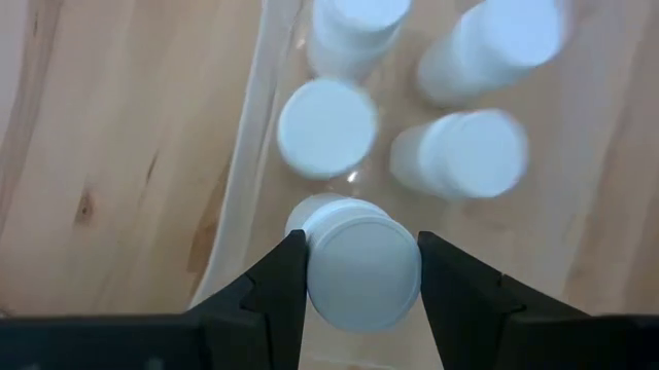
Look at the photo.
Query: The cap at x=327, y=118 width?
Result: Looks like 0.040 metres.
